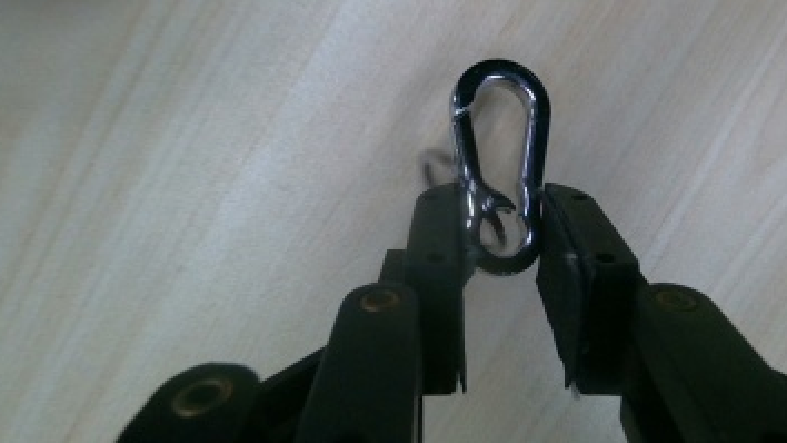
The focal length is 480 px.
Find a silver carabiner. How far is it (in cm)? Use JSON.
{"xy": [503, 74], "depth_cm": 10.0}
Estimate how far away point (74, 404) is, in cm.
12.4
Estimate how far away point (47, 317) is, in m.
0.120
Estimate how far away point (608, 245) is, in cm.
8.2
